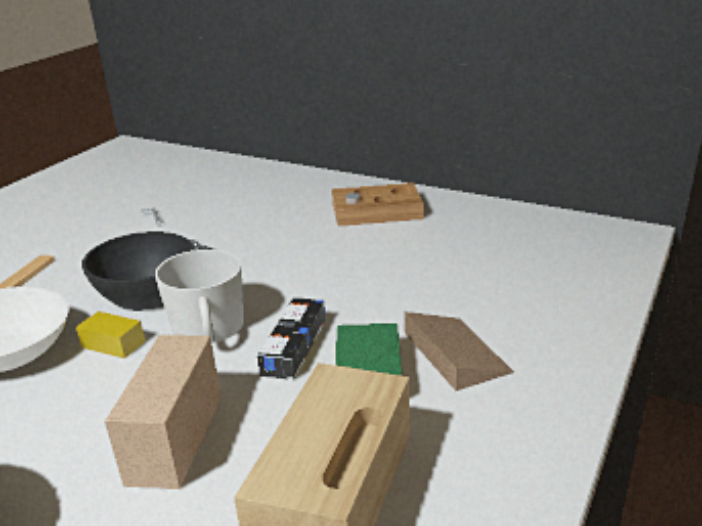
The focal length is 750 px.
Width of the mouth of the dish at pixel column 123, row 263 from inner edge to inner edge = 0.122 m
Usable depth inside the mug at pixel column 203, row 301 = 0.072 m
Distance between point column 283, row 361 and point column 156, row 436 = 0.180 m
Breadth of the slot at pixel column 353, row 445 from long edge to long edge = 0.024 m
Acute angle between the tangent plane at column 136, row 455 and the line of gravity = 0°
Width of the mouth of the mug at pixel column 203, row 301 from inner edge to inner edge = 0.089 m
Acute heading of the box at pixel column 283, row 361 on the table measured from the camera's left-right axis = 75°
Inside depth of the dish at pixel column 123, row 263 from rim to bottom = 0.051 m
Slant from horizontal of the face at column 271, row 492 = 1°
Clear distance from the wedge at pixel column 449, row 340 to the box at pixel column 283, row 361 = 0.097 m
